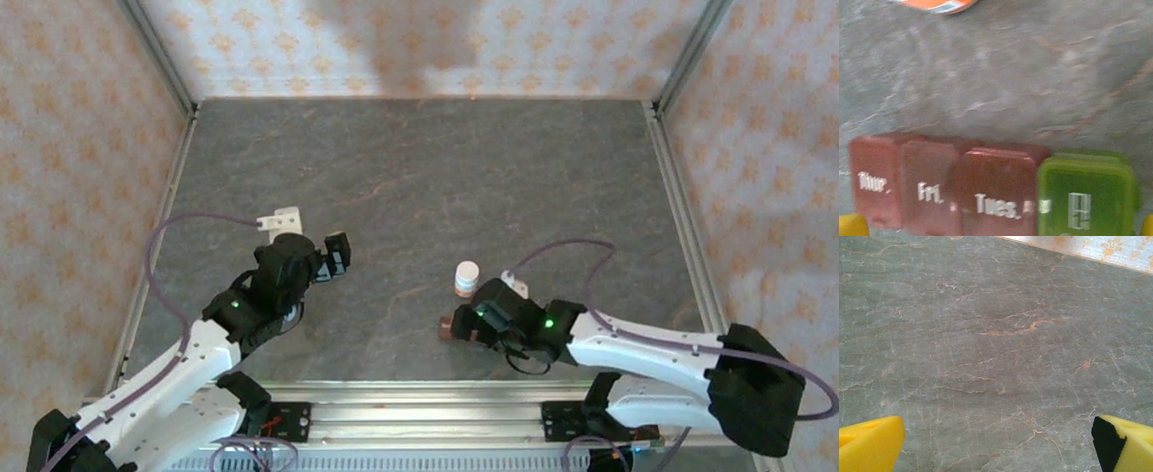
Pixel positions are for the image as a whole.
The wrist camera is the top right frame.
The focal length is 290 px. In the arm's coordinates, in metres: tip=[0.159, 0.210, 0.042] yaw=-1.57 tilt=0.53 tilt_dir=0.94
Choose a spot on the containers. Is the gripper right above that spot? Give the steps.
Containers: at (985, 204)
Spot straight below the gripper: (1012, 220)
Offset right in the picture ~ -0.010 m
Offset up in the picture ~ 0.004 m
Picture right, in the arm's axes = (cos(yaw), sin(yaw)) = (cos(-1.57), sin(-1.57)) = (0.001, -1.000)
Picture up, in the arm's axes = (-sin(yaw), cos(yaw)) = (1.000, 0.001)
Move = offset right * picture right + offset up * picture up = -0.010 * (0.001, -1.000) + 0.004 * (1.000, 0.001) = (0.004, 0.010) m
New position = tip + move = (0.159, 0.210) + (0.004, 0.010) = (0.163, 0.220) m
Length of the move = sqrt(0.004**2 + 0.010**2) = 0.011 m
Lined up (within 0.02 m)? 0.011 < 0.02, so yes
